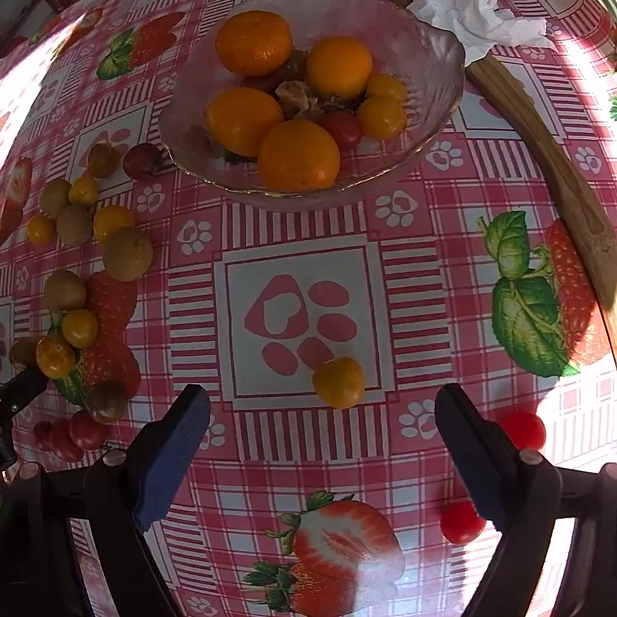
small yellow fruit visible? -> yes
